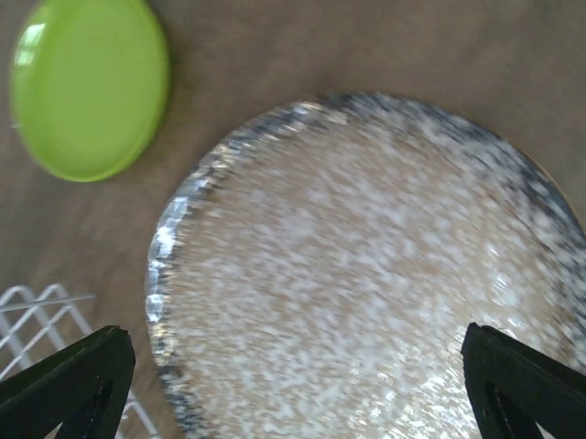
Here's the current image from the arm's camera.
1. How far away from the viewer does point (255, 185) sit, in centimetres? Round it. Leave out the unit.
24
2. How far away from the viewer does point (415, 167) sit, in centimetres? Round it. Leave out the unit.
21
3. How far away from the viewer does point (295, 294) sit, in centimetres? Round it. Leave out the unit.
24
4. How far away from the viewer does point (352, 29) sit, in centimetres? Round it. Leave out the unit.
22
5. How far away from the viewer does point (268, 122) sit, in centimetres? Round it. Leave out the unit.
23
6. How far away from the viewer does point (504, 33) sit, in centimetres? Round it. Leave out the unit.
19
